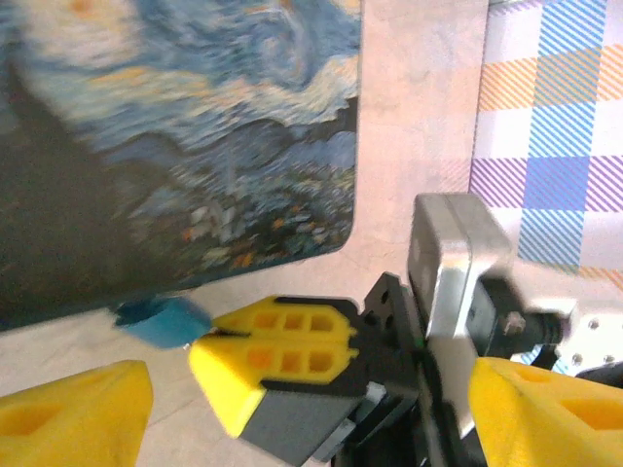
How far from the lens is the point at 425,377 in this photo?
151 millimetres

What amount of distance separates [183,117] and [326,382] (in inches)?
3.93

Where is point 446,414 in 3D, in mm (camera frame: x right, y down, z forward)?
(52, 66, 140)

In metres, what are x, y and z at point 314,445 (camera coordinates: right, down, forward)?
(0.004, 0.082, 0.148)

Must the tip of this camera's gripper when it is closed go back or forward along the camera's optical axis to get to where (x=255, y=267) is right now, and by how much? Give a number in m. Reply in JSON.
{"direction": "forward", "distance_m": 0.026}

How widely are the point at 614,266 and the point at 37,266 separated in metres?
0.73

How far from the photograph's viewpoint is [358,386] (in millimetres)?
136

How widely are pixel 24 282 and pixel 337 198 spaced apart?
10.8cm

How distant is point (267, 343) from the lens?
150 mm

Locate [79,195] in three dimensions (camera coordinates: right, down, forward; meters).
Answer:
(-0.045, -0.008, 0.075)

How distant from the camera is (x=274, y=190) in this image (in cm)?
12.2

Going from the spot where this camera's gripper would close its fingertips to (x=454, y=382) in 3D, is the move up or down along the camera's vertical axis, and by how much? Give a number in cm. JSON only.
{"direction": "down", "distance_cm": 2.0}

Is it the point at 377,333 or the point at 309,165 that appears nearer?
the point at 309,165

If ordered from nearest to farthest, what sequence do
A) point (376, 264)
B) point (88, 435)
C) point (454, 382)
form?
point (88, 435) < point (454, 382) < point (376, 264)

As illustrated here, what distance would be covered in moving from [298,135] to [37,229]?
0.08 m

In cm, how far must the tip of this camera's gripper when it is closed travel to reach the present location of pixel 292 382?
4.7

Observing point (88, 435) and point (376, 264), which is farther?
point (376, 264)

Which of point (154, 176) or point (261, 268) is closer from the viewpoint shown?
point (154, 176)

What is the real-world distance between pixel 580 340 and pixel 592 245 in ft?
2.00

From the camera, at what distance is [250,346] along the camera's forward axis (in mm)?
148

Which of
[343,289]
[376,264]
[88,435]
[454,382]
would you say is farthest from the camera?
[376,264]

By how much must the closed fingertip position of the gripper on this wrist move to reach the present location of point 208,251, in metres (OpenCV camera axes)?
(-0.027, -0.031, 0.010)

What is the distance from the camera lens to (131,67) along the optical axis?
81 mm

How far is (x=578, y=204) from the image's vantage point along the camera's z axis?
607mm

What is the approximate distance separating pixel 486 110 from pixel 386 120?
43.9 centimetres

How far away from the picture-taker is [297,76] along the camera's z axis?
0.412 feet

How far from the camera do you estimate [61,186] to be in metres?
0.07
